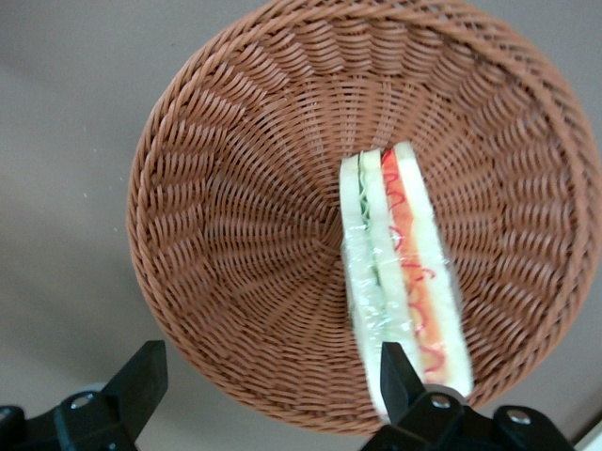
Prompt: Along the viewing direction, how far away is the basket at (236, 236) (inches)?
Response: 11.1 inches

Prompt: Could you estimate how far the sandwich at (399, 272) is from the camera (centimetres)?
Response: 19.5 centimetres

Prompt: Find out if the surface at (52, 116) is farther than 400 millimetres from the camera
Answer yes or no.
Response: no

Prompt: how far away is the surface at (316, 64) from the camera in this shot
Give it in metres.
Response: 0.234 metres

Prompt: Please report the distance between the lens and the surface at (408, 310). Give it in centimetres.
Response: 18.6 centimetres

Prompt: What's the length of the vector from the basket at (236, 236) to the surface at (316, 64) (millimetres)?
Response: 135 millimetres

